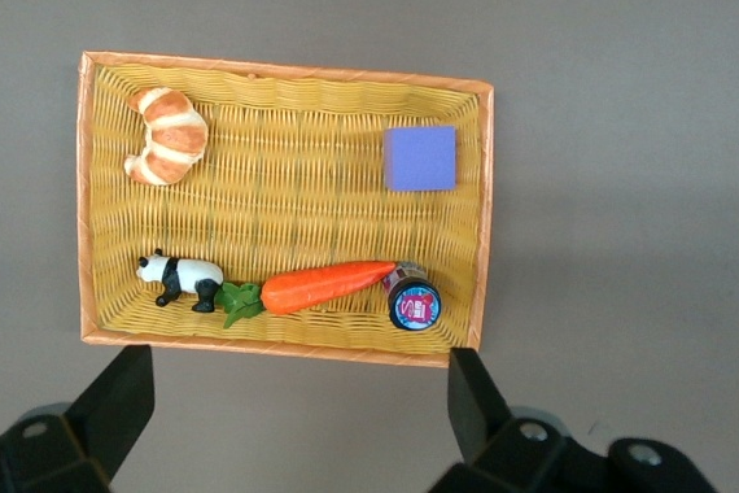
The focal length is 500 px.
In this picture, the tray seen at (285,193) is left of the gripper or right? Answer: Left
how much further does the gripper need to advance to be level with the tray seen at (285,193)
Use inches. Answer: Approx. 14.9 in
